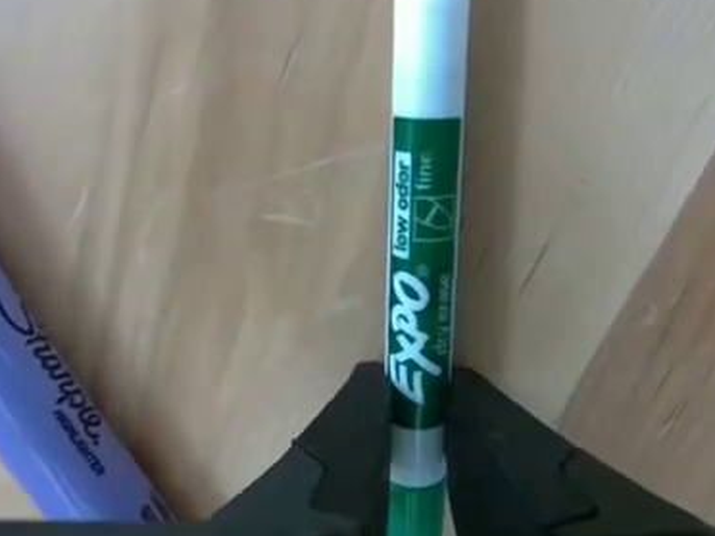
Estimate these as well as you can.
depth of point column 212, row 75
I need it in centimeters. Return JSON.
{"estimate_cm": 8.7}
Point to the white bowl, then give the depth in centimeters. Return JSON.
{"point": null, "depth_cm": null}
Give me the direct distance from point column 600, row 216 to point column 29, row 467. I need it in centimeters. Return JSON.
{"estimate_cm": 9.6}
